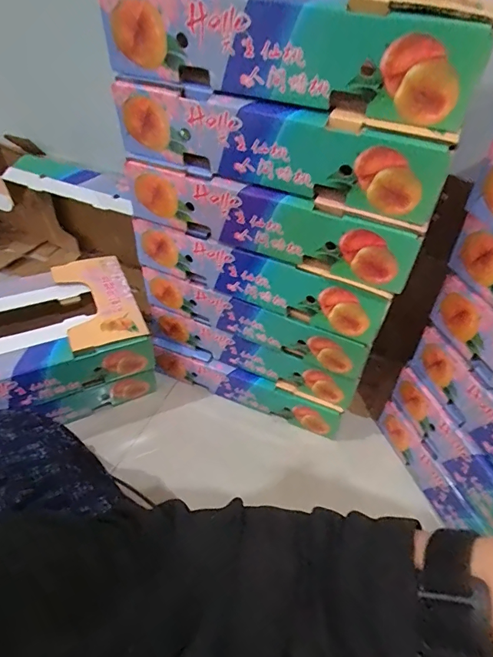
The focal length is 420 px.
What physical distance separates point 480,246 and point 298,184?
0.776ft

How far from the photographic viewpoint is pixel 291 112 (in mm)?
451

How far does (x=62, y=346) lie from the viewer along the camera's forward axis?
27.43 inches

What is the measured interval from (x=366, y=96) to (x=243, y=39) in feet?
0.445

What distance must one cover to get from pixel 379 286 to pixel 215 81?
0.302 metres

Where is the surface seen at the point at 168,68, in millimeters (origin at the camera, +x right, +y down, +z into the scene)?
(-86, -285, 468)

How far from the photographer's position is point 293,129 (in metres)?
0.452

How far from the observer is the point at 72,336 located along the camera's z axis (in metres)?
0.709

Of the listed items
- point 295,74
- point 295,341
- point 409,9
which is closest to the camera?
point 409,9

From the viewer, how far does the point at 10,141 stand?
1094 millimetres

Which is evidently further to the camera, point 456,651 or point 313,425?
point 313,425

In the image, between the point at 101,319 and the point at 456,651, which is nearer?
the point at 456,651

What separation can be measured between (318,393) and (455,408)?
218mm

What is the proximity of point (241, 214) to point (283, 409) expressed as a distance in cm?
40.6

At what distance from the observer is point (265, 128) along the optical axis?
1.521 feet

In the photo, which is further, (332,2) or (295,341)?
(295,341)

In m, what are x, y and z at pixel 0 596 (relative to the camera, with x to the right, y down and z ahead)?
(-0.131, 0.142, 0.223)

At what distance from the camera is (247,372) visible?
2.615ft

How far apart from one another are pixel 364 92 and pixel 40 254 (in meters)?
1.028

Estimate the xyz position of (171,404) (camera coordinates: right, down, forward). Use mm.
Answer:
(-152, 153, 853)

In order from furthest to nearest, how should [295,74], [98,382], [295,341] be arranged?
[98,382] → [295,341] → [295,74]

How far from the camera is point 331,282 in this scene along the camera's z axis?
570 millimetres

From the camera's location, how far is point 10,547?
9.09 inches
